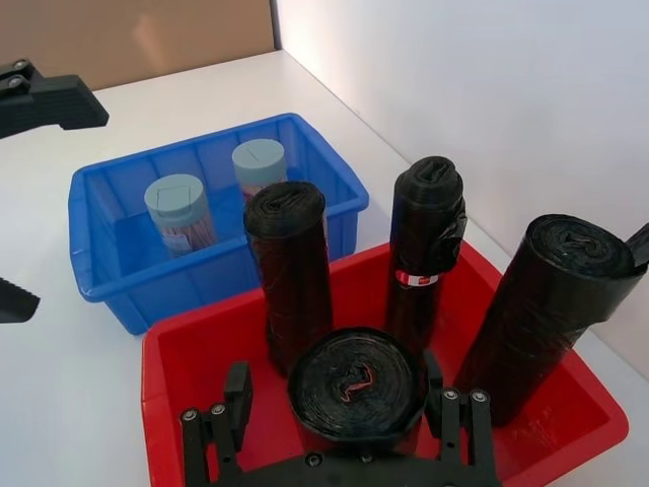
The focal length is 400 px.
Operator: From where this photo was taken, how far away is the spot at (179, 346)?
[A] 400 mm
[B] 180 mm
[C] 121 mm
[D] 269 mm
Robot: D
Operator: How far does the camera sit from the spot at (611, 40)?
[A] 1018 mm
[B] 497 mm
[C] 243 mm
[D] 2084 mm
Robot: C
Operator: what is distance of the spot at (133, 267) to the camera
[A] 395 mm
[B] 105 mm
[C] 204 mm
Robot: A
Operator: Is the spot at (388, 402) or the spot at (474, 245) the nearer one?
[A] the spot at (474, 245)
[B] the spot at (388, 402)
Robot: B
Operator: Estimate the distance that separates the spot at (474, 245) and the spot at (179, 346).
[A] 600 mm
[B] 288 mm
Robot: B
